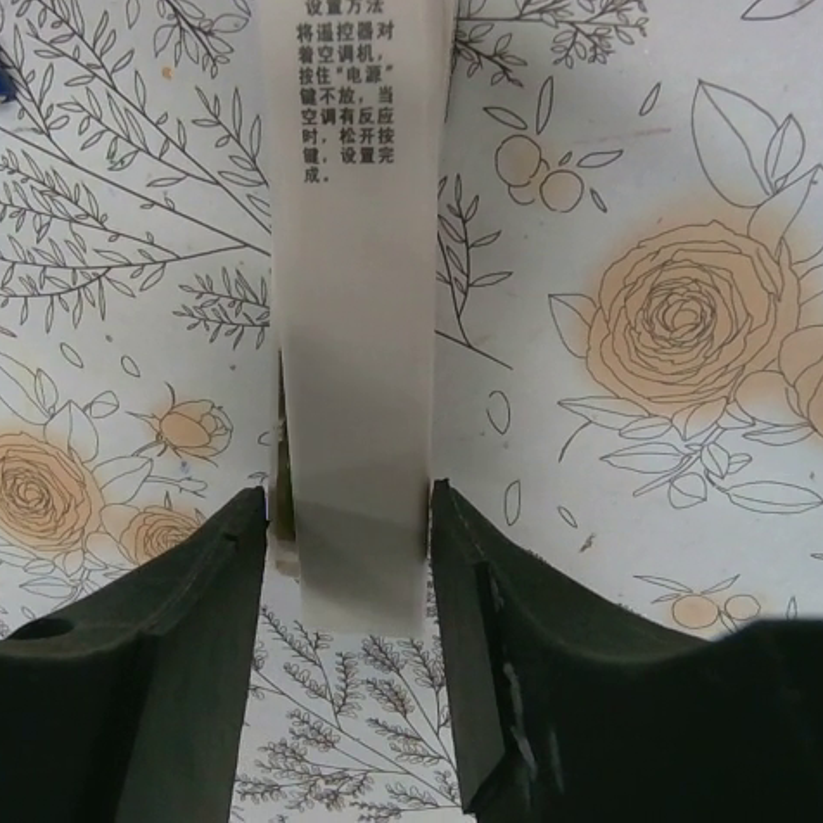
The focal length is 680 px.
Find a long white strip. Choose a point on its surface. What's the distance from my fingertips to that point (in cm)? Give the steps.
Where the fingertips would meet: pixel (348, 503), depth ≈ 14.9 cm
Long white strip: pixel (351, 63), depth ≈ 10.6 cm
Forward = object depth - fingertip depth = 10.6 - 14.9 = -4.3 cm
Right of the fingertips ≈ 0.1 cm
Down from the fingertips ≈ -7.5 cm
Distance = √(forward² + right² + down²) = √((-4.3)² + 0.1² + (-7.5)²) = 8.6 cm
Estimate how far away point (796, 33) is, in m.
0.12
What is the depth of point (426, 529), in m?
0.14
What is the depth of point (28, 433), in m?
0.18
